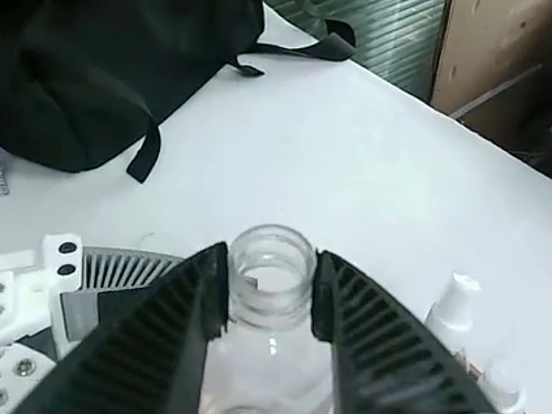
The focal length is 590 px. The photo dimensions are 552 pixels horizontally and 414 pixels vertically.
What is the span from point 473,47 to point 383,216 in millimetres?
875

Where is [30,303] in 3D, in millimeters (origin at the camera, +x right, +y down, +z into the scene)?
(-77, 30, 189)

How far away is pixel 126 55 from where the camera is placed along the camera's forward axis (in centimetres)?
57.2

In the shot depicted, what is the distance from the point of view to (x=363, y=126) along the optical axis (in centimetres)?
61.6

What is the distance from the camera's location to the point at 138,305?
0.365 ft

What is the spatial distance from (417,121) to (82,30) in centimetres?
34.6

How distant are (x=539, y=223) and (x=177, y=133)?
360mm

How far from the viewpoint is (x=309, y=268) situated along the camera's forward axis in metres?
0.13

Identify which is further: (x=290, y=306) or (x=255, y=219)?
(x=255, y=219)

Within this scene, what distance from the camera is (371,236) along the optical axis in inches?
20.13

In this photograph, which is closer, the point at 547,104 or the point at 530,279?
the point at 530,279

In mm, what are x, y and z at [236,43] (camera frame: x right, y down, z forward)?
(-45, -186, 661)

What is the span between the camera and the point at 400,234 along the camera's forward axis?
1.682 ft

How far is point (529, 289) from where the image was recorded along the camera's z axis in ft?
1.55

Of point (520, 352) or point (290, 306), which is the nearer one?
point (290, 306)

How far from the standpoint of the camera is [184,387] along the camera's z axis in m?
0.10

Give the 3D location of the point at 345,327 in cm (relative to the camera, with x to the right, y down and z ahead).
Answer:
(1.2, 2.1, 10.6)

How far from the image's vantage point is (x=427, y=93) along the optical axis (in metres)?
1.28

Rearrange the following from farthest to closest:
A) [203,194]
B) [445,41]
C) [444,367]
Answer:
[445,41]
[203,194]
[444,367]

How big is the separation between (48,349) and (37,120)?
384 mm

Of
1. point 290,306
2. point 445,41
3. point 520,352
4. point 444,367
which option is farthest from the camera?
point 445,41

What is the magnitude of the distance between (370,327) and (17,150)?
1.701 ft

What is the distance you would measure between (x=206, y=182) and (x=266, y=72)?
0.646 ft
